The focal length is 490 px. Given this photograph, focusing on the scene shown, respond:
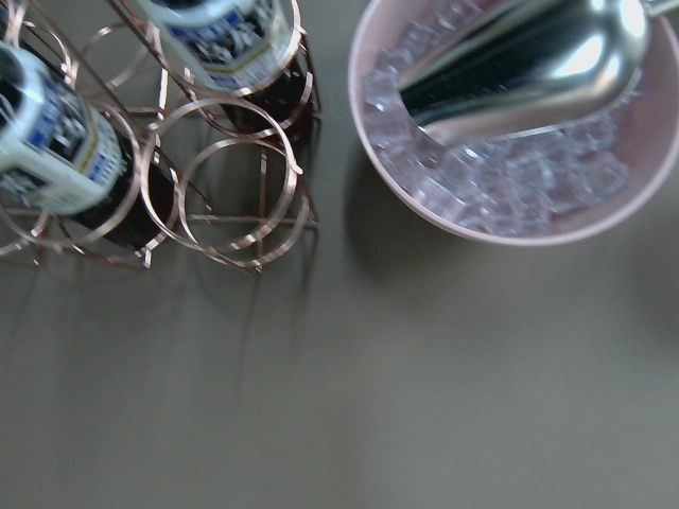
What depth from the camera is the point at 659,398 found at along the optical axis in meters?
0.354

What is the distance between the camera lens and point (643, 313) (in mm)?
362

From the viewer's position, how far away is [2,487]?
36.1 centimetres

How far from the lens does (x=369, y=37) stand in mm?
315

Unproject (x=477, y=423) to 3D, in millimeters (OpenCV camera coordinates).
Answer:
(99, 124, 356)

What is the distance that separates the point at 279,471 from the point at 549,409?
0.201 m

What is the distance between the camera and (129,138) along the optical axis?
31.7cm

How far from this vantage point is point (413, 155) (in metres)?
0.326

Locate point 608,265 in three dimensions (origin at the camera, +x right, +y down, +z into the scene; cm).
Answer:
(20.1, 1.0, 36.8)

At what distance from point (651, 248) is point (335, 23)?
308 millimetres

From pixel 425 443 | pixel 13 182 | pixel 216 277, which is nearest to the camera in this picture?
pixel 13 182

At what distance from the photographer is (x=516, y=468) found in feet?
1.150

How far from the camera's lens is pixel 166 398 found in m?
0.368

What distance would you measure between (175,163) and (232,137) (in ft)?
0.186

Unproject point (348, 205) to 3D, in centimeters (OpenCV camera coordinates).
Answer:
(0.6, -3.7, 38.4)

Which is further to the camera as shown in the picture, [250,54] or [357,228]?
[357,228]

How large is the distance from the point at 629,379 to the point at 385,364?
177 millimetres

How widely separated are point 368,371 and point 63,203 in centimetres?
23.1

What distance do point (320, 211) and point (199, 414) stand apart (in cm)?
17.8

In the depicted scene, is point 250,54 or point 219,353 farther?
point 219,353

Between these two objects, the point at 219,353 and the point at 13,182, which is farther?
the point at 219,353

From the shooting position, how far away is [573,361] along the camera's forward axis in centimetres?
35.9

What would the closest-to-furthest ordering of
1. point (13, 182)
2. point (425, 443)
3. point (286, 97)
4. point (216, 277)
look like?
point (13, 182) < point (286, 97) < point (425, 443) < point (216, 277)
